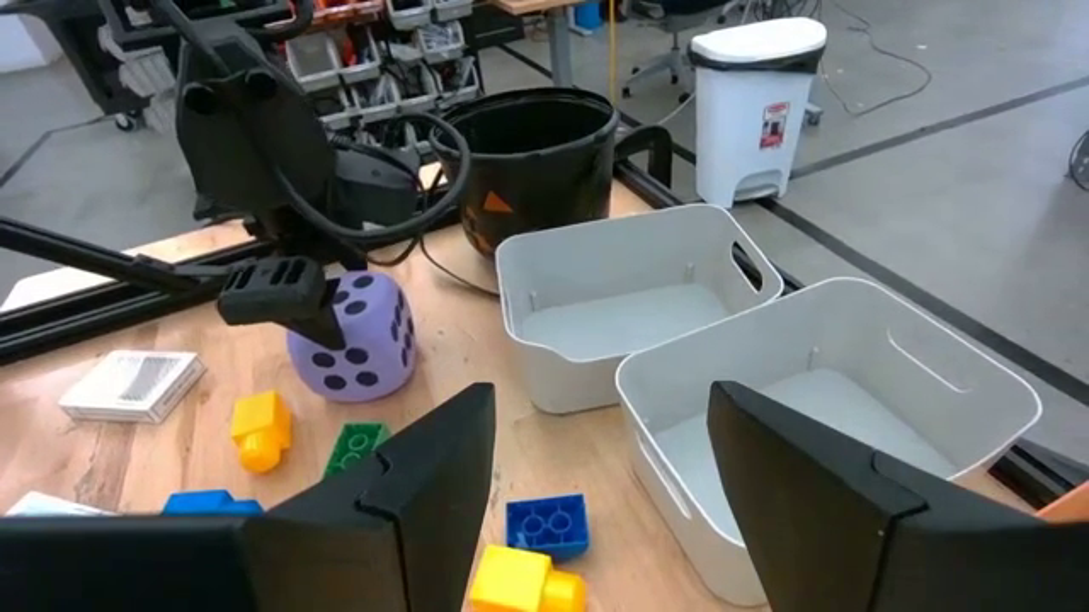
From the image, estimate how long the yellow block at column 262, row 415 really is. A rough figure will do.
Around 6 cm, longest side.
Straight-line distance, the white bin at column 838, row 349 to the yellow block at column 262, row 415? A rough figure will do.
Just about 42 cm.
